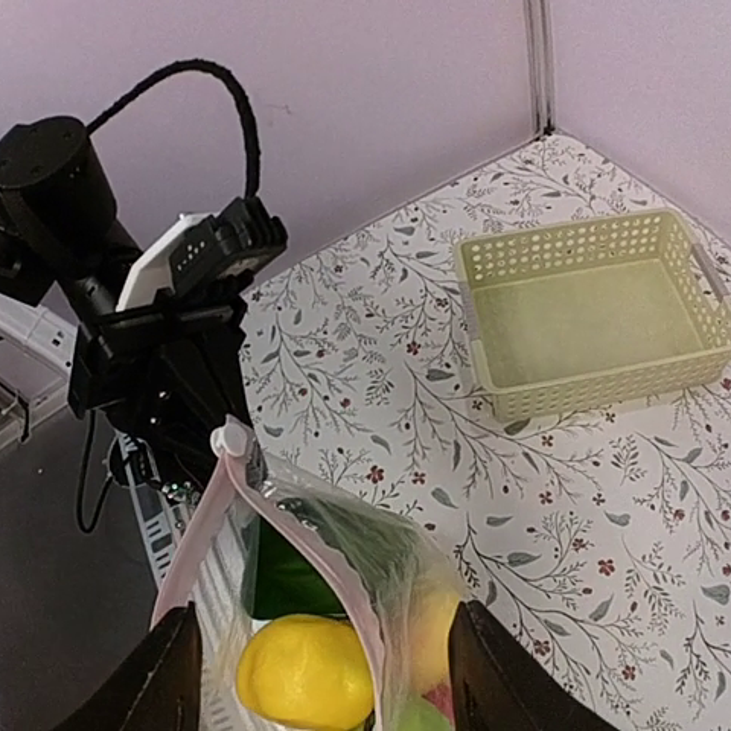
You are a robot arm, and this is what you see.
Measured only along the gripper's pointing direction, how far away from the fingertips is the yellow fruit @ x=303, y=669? 6.3 cm
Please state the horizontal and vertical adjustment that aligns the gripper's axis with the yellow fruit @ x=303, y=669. left: 0.7 cm and down: 12.1 cm
